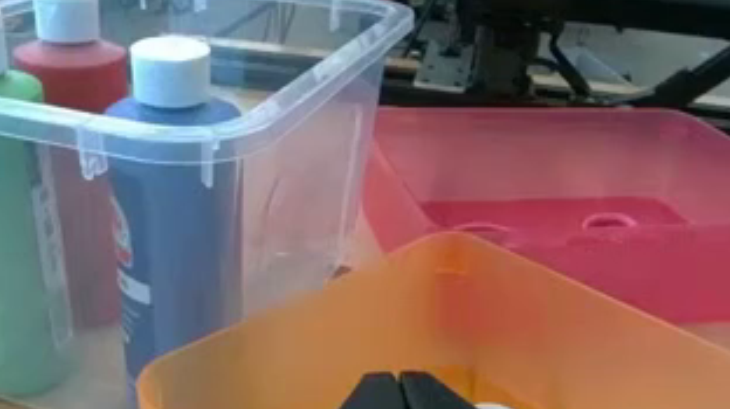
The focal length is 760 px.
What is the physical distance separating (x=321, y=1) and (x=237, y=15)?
5.6 cm

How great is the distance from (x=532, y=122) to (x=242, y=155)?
36.1 cm

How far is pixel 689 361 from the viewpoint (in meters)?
0.30

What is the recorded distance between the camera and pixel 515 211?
1.826 feet

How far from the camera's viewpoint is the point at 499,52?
0.73 m

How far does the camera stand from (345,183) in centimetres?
41.7

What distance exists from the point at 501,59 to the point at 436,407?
0.67m

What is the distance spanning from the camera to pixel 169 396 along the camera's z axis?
260 millimetres

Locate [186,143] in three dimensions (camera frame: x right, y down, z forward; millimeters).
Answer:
(-53, -18, 225)

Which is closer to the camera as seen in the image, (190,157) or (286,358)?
(190,157)

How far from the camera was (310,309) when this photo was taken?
1.006ft

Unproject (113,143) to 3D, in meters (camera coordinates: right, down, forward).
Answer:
(-0.076, -0.018, 0.227)

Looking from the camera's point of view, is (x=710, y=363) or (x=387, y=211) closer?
(x=710, y=363)

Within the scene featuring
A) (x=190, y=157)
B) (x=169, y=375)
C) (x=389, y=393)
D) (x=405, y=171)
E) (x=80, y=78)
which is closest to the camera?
(x=389, y=393)

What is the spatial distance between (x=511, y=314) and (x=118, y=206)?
18.5 cm

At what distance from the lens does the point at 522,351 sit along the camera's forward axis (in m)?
0.35

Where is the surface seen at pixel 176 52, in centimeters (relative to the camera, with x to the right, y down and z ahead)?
(-6.5, -5.2, 26.1)

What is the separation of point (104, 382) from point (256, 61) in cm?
23.4

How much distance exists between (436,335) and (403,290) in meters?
0.04

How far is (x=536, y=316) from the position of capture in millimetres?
338

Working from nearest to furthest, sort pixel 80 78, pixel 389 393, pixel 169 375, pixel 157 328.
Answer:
pixel 389 393 < pixel 169 375 < pixel 157 328 < pixel 80 78

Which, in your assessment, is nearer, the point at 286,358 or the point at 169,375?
the point at 169,375

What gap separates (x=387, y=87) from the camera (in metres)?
0.75
